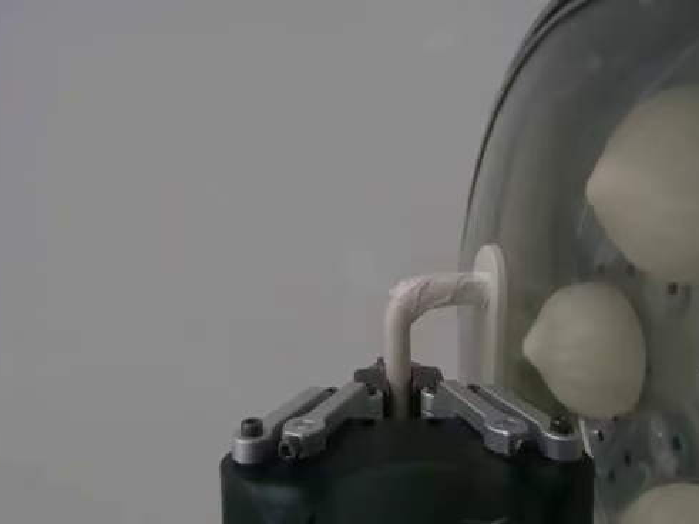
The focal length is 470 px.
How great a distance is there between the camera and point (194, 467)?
508mm

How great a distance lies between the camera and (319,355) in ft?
1.715

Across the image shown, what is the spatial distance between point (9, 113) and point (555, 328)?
587mm

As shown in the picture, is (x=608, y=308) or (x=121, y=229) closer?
(x=608, y=308)

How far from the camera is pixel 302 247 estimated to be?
0.530 meters

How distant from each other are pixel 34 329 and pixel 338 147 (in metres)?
0.382

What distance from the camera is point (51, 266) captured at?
1.683 ft

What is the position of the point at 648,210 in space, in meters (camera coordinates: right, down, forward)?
(0.127, -0.022, 0.192)

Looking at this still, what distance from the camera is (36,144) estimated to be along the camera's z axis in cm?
52.0

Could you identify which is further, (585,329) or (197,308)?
(197,308)

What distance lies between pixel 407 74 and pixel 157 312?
39.0 centimetres

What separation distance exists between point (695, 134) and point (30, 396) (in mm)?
604

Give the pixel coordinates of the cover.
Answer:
(558,214)

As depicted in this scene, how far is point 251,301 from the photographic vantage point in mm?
523

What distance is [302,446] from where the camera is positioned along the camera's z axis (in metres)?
0.144

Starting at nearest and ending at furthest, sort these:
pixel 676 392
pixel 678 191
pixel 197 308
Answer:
pixel 678 191
pixel 676 392
pixel 197 308

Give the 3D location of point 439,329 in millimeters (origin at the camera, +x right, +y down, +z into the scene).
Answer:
(104, 78, 536)

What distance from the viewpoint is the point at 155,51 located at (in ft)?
1.758
